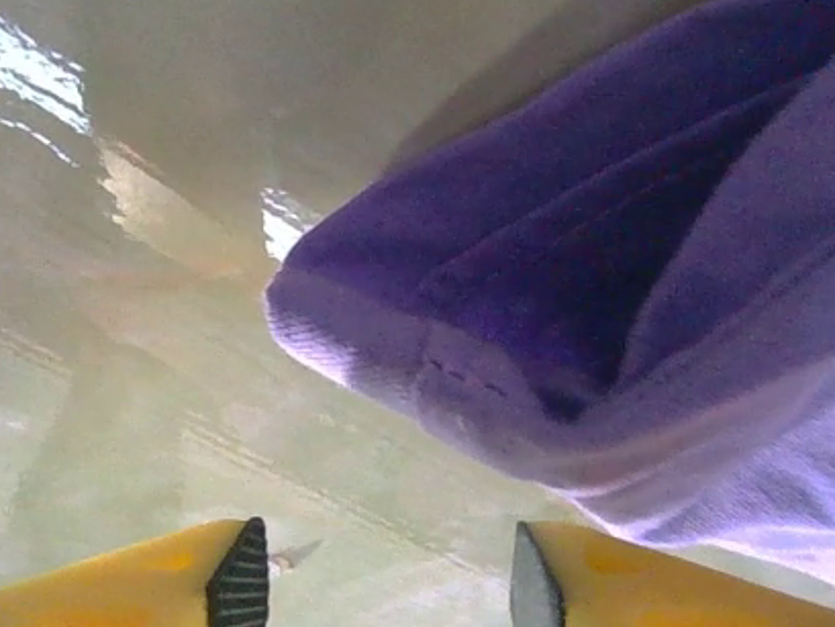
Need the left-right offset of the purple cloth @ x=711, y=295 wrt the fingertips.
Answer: 0.033m to the right
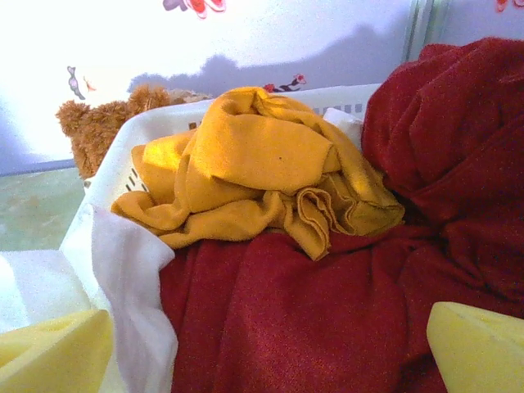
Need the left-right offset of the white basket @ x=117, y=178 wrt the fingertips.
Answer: 0.094m to the left
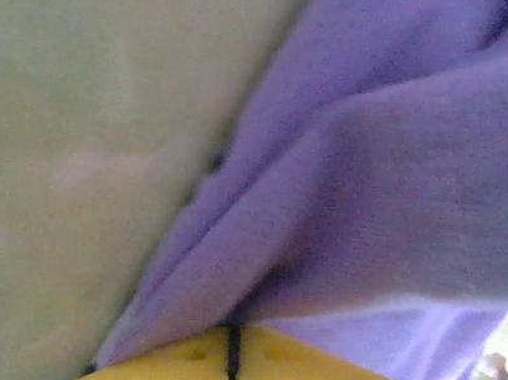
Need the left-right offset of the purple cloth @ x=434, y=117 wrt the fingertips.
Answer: 0.032m to the right
